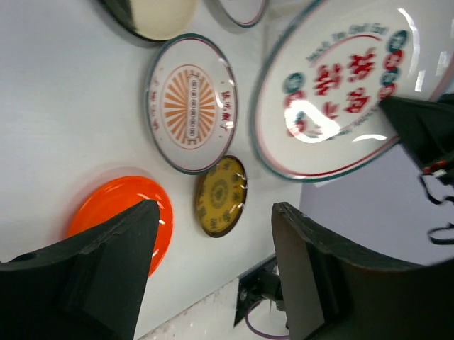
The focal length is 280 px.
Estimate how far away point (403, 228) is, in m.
0.77
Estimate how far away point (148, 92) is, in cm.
33.2
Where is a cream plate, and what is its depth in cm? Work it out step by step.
Position in the image: (191, 103)
Endpoints: (191, 34), (191, 173)
Span in pixels = 173 − 34 = 139 px
Physical span ≈ 19.3 cm
Depth = focal length × physical span / span in pixels = 280 × 19.3 / 139 = 38.9 cm
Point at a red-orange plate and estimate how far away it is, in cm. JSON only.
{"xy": [125, 191], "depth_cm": 33.0}
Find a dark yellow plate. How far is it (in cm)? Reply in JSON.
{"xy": [223, 187], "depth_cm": 51.0}
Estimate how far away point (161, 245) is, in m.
0.39
